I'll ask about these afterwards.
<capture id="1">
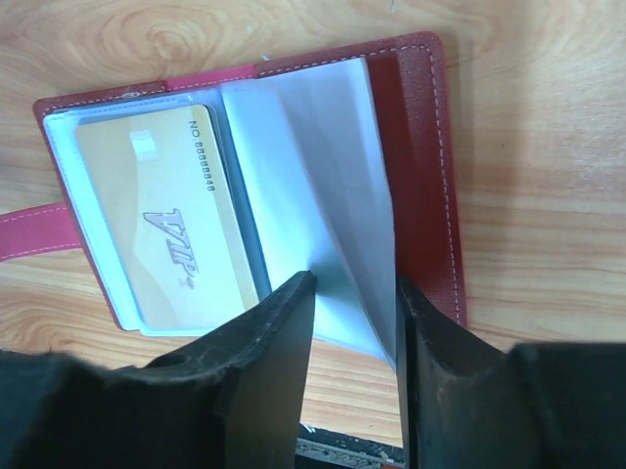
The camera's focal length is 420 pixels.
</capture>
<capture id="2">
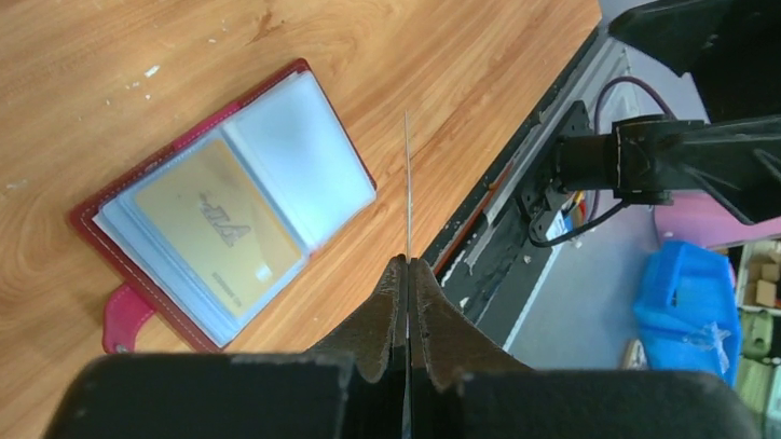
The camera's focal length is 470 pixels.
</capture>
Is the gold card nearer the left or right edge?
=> Left.
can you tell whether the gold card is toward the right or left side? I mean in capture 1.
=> Left.
